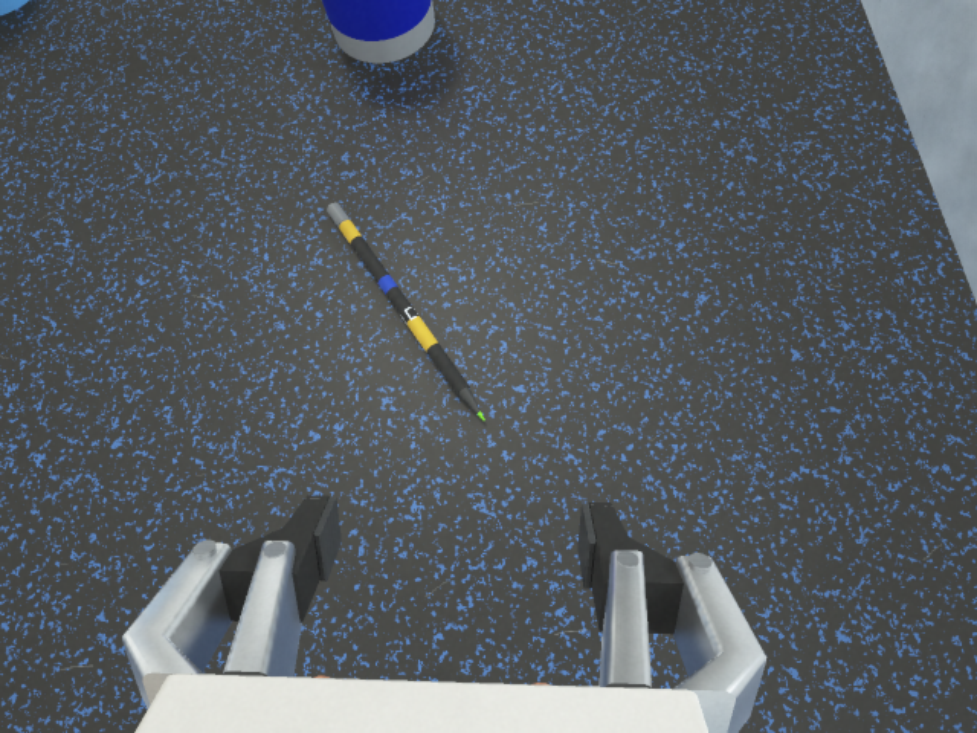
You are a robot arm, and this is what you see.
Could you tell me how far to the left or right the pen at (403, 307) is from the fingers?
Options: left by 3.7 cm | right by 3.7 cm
left by 3.7 cm
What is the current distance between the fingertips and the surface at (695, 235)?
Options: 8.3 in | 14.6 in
8.3 in
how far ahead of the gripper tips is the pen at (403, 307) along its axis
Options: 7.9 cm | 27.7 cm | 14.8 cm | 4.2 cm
14.8 cm
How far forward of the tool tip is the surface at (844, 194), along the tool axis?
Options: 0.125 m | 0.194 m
0.194 m
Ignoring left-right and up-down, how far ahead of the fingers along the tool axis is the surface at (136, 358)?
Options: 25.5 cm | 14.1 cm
14.1 cm
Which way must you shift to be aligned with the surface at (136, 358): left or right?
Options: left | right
left
